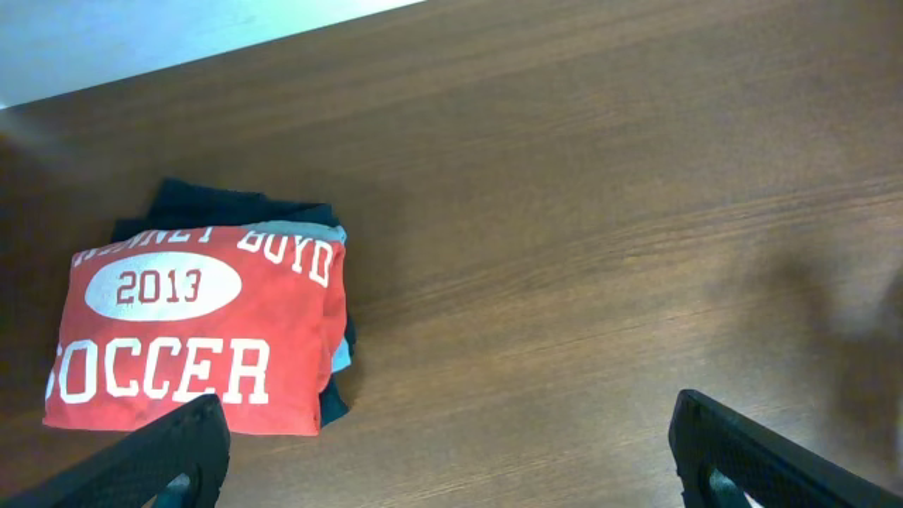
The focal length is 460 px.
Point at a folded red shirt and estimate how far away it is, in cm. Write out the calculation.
Pixel: (191, 332)
Opposite edges: (61, 325), (341, 333)
Span in pixels = √((341 − 61)² + (333 − 325)²) = 280 px
Real span ≈ 23.9 cm
Distance = focal length × real span / span in pixels = 460 × 23.9 / 280 = 39.3 cm
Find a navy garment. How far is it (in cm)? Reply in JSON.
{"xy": [212, 196], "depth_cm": 54.5}
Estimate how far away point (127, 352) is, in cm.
37.7
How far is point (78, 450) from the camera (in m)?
0.479
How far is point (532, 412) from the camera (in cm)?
45.2
